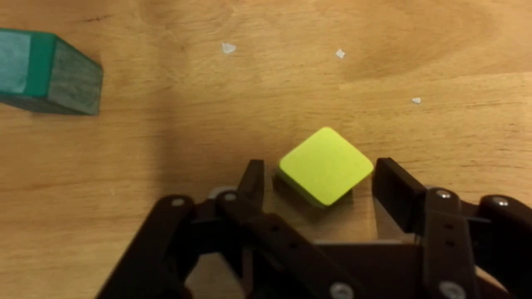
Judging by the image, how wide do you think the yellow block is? 40 millimetres
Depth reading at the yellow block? 164 millimetres
